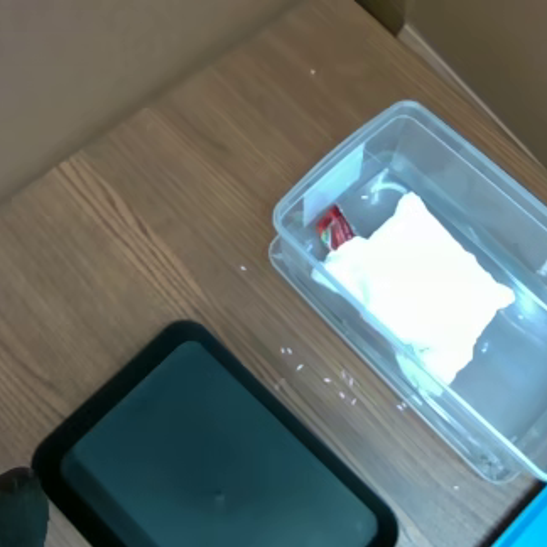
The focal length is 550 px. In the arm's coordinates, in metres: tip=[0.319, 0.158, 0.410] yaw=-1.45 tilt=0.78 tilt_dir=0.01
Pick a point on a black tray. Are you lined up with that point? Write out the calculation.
Black tray: at (206, 490)
Going straight down, the gripper lands at: (261, 489)
Error right in the image ≈ -0.048 m
Error up in the image ≈ -0.001 m
Image right, in the arm's axes = (cos(yaw), sin(yaw)) = (cos(-1.45), sin(-1.45)) = (0.121, -0.993)
Image up, in the arm's axes = (-sin(yaw), cos(yaw)) = (0.993, 0.121)
Move = error right × image right + error up × image up = -0.048 × (0.121, -0.993) + (-0.001) × (0.993, 0.121) = (-0.007, 0.048) m
New position = tip + move = (0.319, 0.158) + (-0.007, 0.048) = (0.312, 0.206) m
Distance to move = √((-0.007)² + 0.048²) = 0.049 m
Lined up (within 0.02 m)? 0.049 ≥ 0.02, so no
